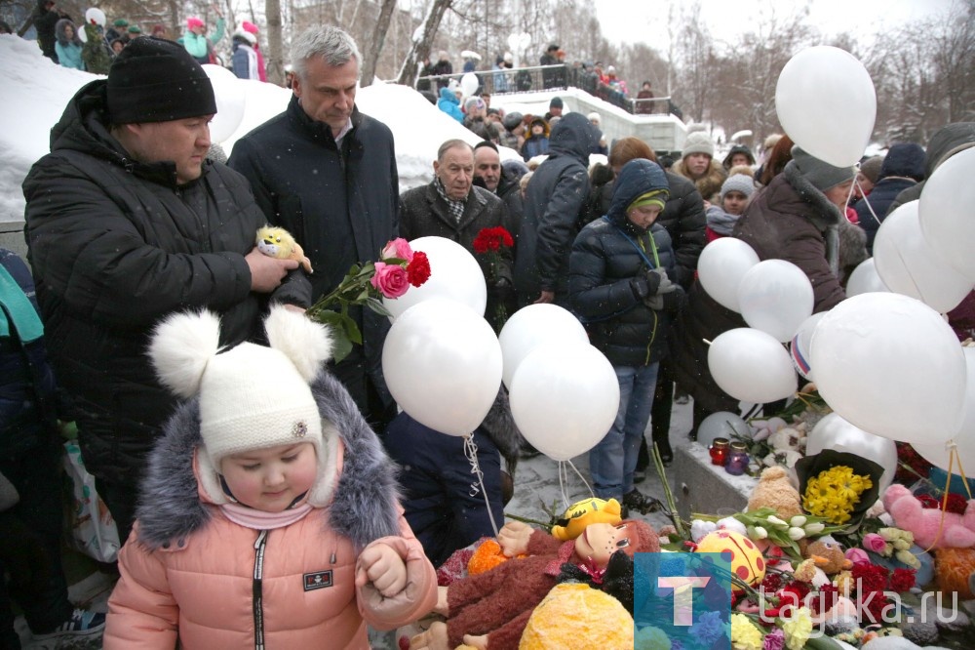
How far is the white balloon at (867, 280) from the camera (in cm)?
333.2
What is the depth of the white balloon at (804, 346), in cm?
281.8
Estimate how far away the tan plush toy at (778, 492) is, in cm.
237.5
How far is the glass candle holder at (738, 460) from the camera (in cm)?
304.3
